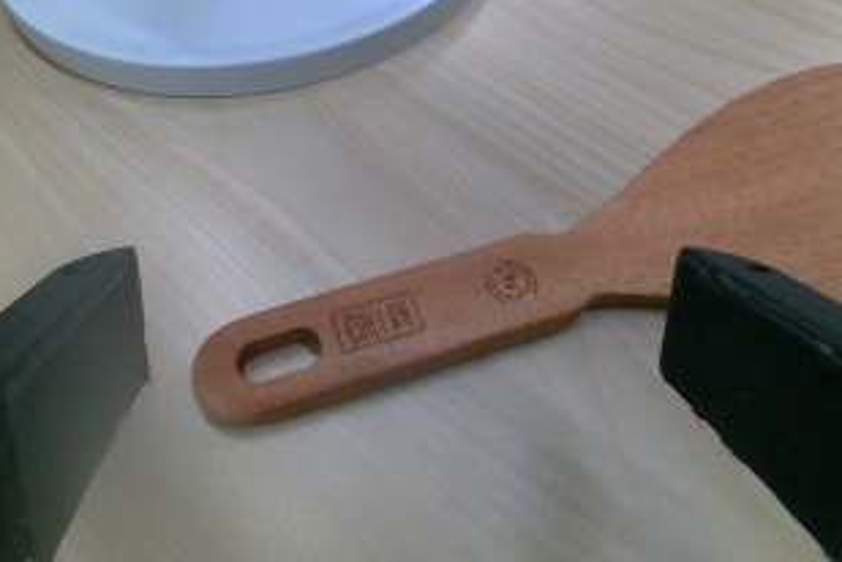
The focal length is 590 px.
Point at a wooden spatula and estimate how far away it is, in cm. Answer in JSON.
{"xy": [791, 184], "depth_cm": 15.3}
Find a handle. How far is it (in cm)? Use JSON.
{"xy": [437, 312], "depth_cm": 13.6}
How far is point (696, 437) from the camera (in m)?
0.126
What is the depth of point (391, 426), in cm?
13.2
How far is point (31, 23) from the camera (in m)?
0.202
